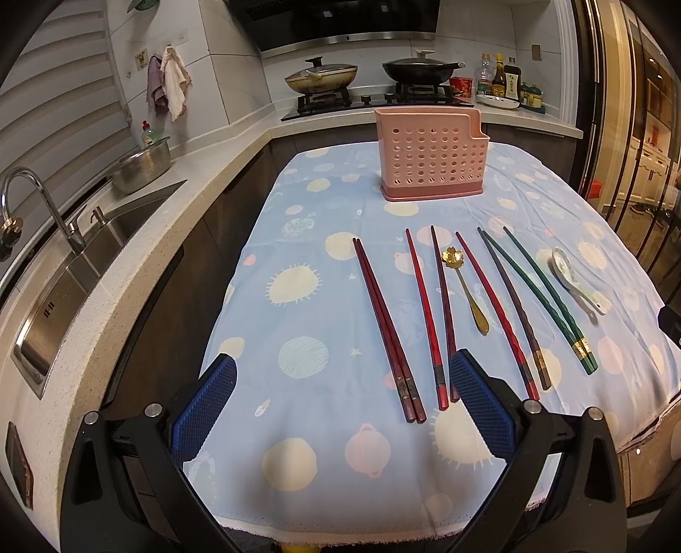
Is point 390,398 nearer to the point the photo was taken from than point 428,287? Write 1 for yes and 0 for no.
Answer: 1
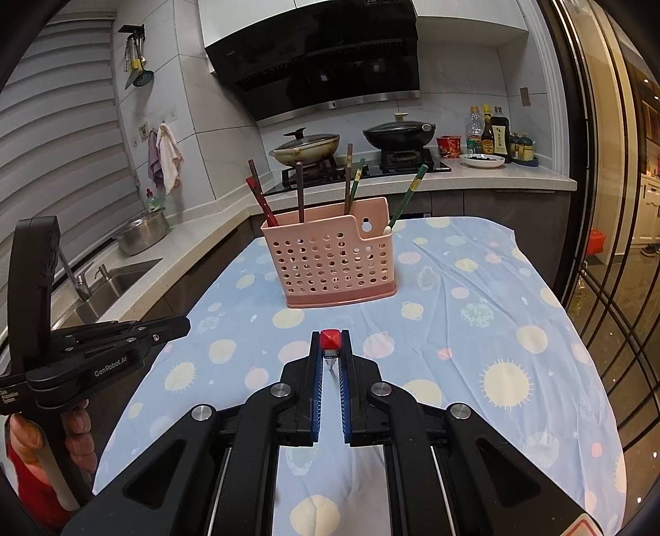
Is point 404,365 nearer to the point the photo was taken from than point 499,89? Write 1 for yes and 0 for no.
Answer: 1
